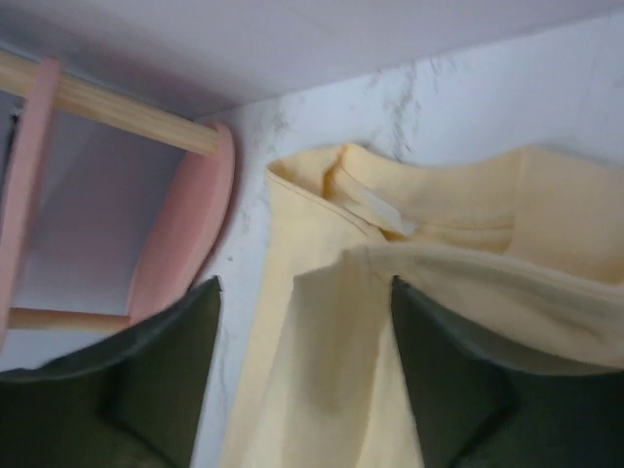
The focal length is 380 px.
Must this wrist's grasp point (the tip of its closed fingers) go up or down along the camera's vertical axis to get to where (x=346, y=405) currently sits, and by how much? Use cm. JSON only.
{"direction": "down", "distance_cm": 5.4}

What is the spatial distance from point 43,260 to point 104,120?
12.82 inches

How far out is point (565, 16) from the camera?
0.153m

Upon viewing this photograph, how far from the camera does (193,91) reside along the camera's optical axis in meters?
0.435

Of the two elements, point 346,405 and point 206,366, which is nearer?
point 206,366

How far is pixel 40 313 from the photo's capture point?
53.2cm

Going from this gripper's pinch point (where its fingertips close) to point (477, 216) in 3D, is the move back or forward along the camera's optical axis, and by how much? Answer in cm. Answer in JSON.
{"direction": "forward", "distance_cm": 2.5}

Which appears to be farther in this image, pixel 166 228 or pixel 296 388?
pixel 166 228

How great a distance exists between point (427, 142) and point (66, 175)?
1.749ft

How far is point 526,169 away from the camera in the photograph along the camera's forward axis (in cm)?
14.7

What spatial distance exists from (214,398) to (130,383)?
1.045 feet

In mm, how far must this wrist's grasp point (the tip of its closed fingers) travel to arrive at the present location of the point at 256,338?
174

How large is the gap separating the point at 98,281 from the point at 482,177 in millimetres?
617

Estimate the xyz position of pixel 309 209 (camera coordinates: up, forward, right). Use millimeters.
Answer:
(17, 255, 0)

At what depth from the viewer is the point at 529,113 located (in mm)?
163

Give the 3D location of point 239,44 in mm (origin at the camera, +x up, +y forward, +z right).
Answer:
(137, 273, -51)

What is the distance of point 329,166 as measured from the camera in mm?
260

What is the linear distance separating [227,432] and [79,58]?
1.361 ft

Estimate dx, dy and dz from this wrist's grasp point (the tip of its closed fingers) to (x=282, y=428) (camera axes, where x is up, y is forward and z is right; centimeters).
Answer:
(-6.1, 1.2, -1.0)

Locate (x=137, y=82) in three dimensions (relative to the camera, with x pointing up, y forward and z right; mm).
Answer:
(181, 449, -204)

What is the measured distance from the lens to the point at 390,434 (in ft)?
0.537

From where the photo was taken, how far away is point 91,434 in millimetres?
61

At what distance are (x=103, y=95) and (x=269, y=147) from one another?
157 mm

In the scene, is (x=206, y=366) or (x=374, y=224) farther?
(x=374, y=224)

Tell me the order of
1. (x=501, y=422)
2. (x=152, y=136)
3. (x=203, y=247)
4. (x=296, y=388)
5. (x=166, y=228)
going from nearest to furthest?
(x=501, y=422) → (x=296, y=388) → (x=152, y=136) → (x=203, y=247) → (x=166, y=228)

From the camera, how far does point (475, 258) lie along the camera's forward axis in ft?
0.449

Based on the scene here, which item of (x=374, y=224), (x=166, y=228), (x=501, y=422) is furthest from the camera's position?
(x=166, y=228)
